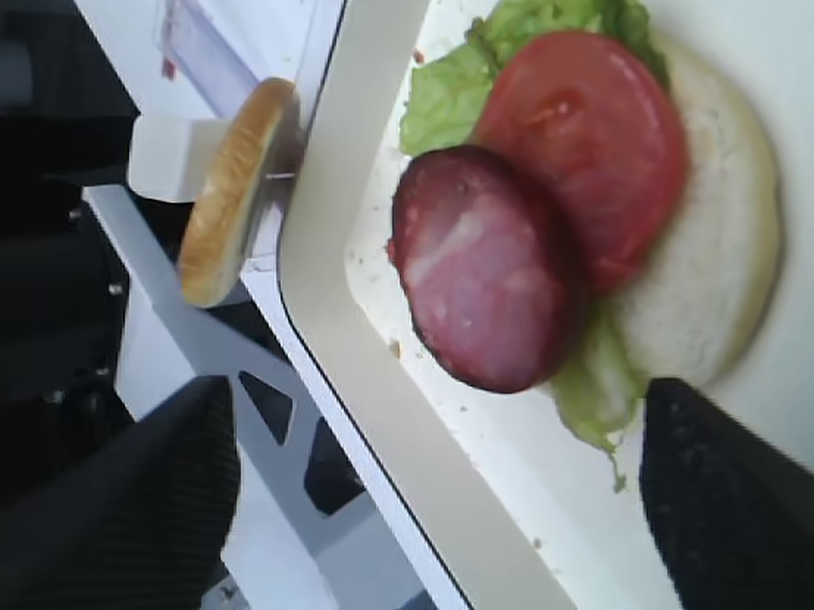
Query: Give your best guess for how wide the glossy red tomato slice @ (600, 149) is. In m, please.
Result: Just about 0.031 m.
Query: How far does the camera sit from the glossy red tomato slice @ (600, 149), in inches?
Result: The glossy red tomato slice @ (600, 149) sits about 5.9 in away.
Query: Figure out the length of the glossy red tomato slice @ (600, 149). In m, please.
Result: Best guess, 0.049 m.
